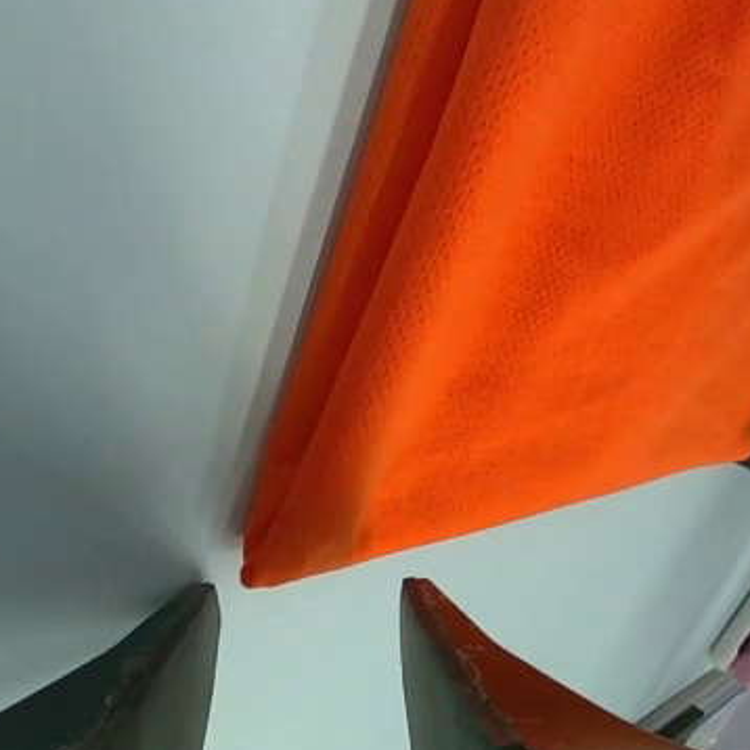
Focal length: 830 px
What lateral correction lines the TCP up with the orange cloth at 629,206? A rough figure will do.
Should be 6 cm to the right.
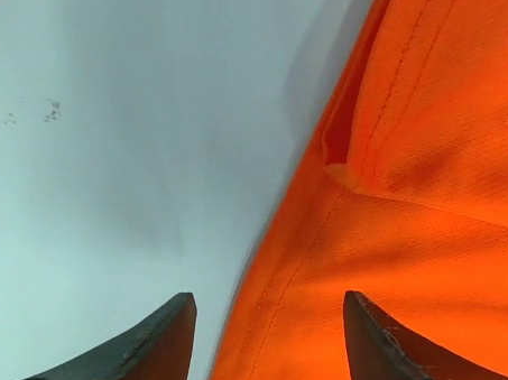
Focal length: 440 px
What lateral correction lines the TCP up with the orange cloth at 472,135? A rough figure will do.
Should be 7 cm to the right.
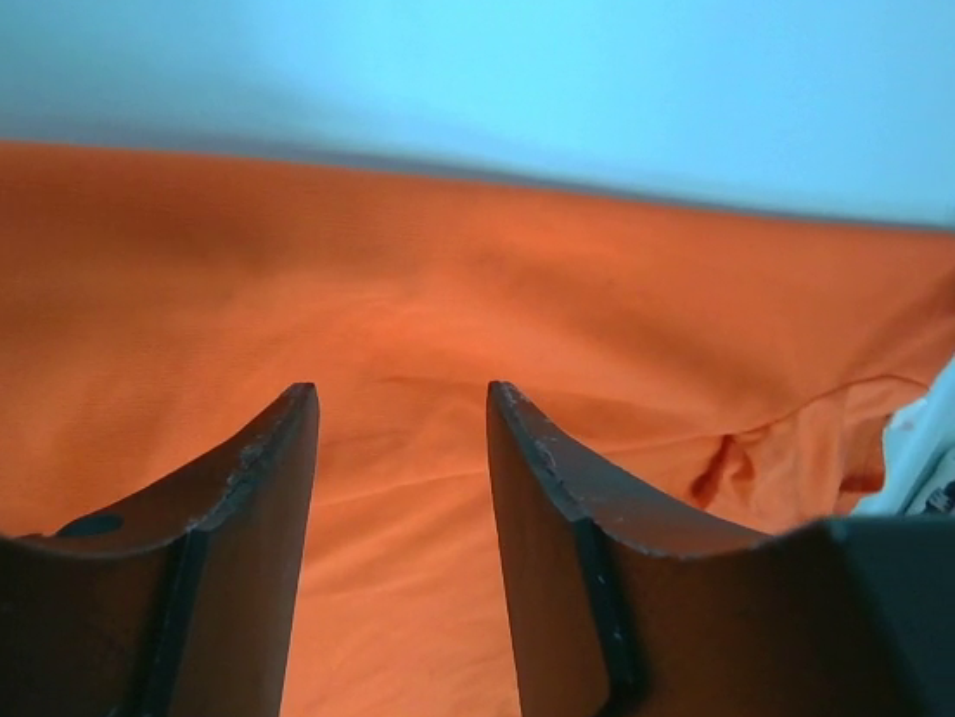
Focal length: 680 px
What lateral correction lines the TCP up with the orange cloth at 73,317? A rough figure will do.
Should be 7 cm to the left.
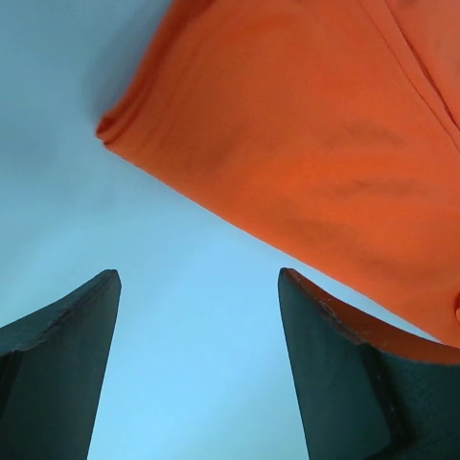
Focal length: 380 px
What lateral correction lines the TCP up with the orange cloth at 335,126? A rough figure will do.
Should be 7 cm to the right.
